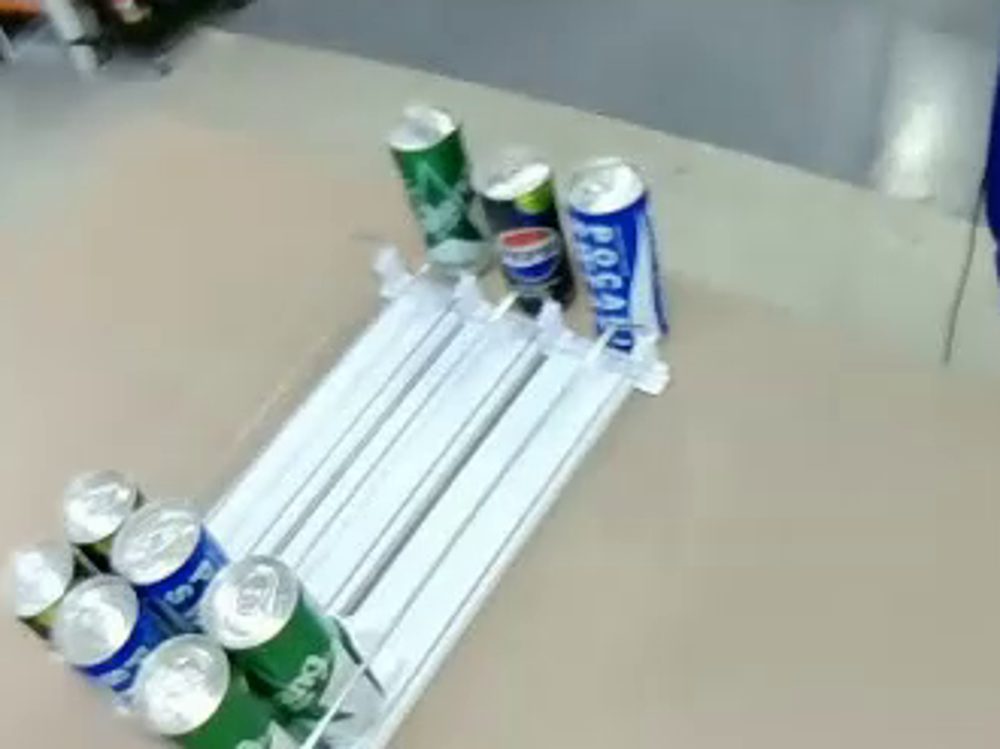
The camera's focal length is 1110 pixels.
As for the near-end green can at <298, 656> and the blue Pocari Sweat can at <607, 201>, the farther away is the blue Pocari Sweat can.
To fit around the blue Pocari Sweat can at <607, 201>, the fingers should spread 0.048 meters.
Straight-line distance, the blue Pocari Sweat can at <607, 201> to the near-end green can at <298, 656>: 0.324 meters.
